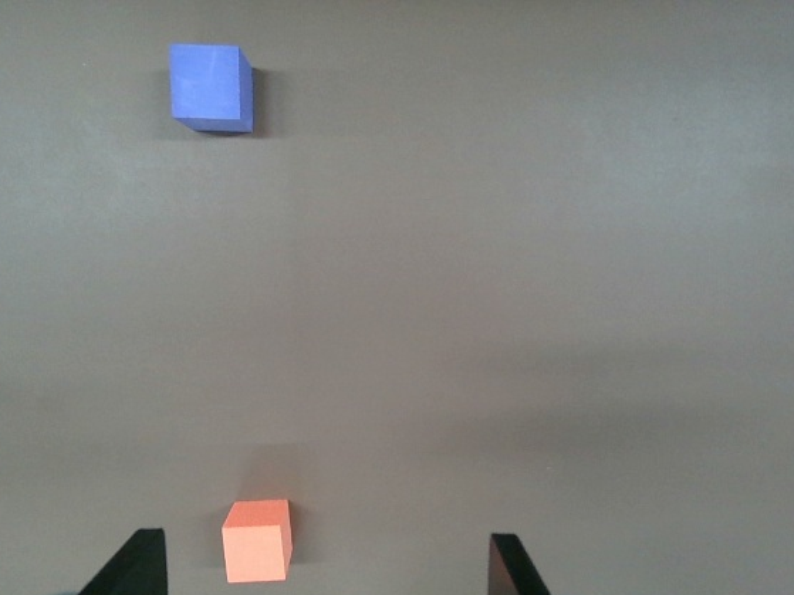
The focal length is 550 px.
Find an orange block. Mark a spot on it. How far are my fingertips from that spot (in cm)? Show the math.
Where the fingertips would meet: pixel (332, 543), depth ≈ 16.4 cm
Orange block: pixel (259, 540), depth ≈ 56.0 cm
Forward = object depth - fingertip depth = 56.0 - 16.4 = 39.6 cm
Right of the fingertips ≈ -10.1 cm
Down from the fingertips ≈ 14.2 cm
Total distance = √(forward² + right² + down²) = √(39.6² + (-10.1)² + 14.2²) = 43.3 cm
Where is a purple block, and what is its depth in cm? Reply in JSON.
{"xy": [210, 85], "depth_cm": 47.5}
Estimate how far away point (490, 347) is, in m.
0.585
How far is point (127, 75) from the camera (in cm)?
52.6
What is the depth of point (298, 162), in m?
0.545
